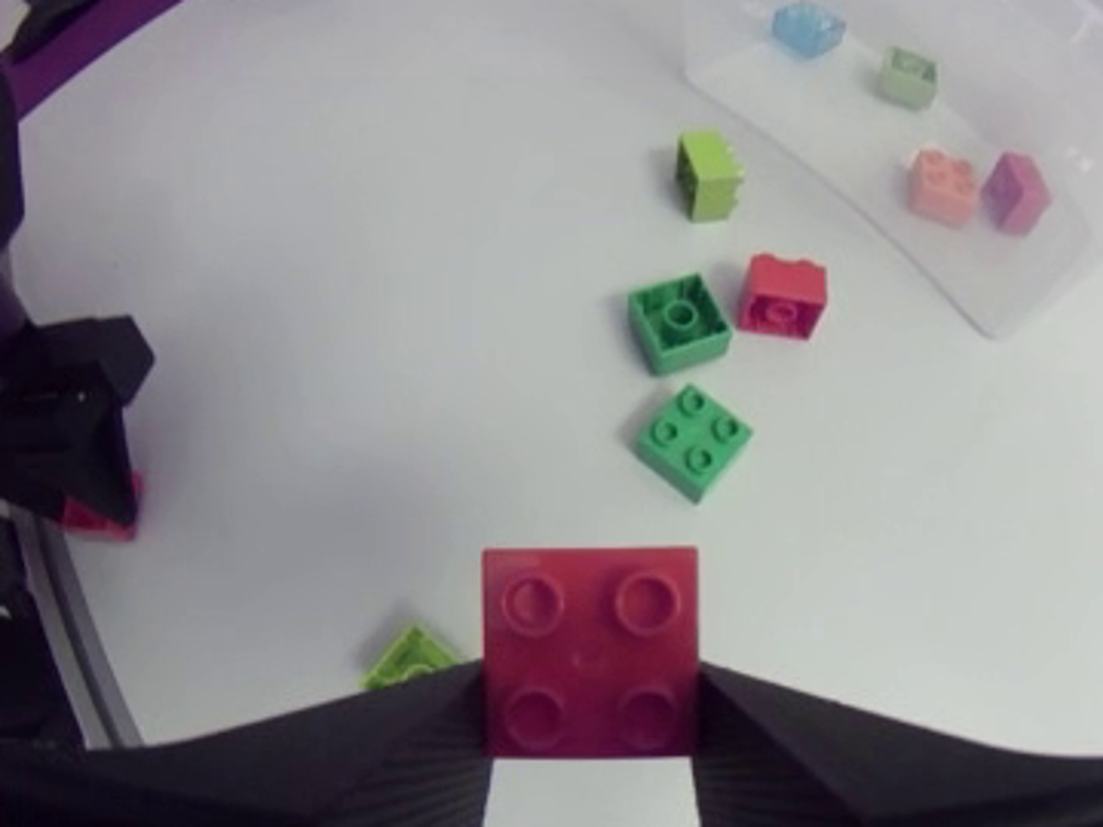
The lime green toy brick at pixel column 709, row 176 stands 3.1 cm high.
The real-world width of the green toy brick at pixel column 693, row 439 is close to 3.0 cm.
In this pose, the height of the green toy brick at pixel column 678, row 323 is 2.4 cm.
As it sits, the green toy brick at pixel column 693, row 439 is 2.3 cm tall.
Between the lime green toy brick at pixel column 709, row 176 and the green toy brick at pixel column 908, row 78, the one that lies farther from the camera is the lime green toy brick.
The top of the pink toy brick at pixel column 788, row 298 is 3.2 cm above the work surface.
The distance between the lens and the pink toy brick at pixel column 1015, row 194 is 21.6 cm.
